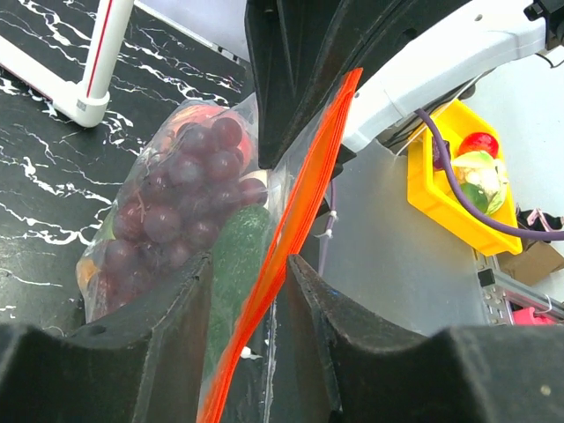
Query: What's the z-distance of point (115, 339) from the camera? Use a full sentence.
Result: The camera is separated from point (115, 339) by 7 cm.
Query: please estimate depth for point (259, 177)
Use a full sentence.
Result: The scene depth at point (259, 177) is 18 cm.
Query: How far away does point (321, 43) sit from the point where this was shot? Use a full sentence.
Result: The picture puts point (321, 43) at a depth of 15 cm.
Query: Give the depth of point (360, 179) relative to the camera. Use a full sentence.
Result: The depth of point (360, 179) is 67 cm.
